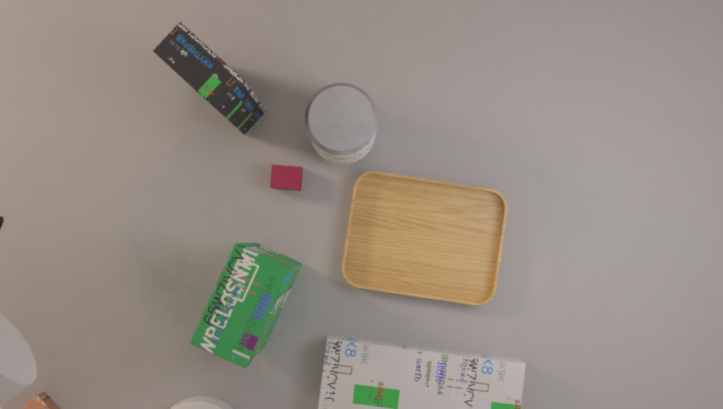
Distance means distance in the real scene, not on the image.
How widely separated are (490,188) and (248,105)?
0.284 metres

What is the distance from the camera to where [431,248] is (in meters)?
0.910

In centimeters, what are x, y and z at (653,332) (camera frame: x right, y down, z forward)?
(33.1, 14.6, 91.0)

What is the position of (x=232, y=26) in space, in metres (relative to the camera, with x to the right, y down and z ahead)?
(-0.149, -0.204, 0.923)

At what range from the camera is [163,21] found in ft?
3.026

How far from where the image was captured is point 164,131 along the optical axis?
3.008ft

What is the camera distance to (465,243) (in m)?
0.910

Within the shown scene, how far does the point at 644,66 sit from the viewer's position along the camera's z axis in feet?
3.031

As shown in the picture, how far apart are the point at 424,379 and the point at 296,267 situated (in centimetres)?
19.4

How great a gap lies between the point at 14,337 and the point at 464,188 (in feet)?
1.615

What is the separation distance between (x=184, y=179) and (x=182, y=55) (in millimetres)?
205

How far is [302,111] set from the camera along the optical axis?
0.919 meters

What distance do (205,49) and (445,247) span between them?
13.74 inches

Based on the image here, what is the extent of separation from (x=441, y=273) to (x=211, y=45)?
0.370 m

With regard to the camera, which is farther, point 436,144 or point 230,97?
point 436,144

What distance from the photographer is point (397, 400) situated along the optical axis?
0.875 m

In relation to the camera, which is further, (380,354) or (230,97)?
(380,354)

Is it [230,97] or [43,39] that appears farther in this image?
[43,39]

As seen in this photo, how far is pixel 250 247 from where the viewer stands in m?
0.784

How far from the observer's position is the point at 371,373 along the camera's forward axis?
0.876 metres

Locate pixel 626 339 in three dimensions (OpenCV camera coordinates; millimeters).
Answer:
(300, 153, 910)
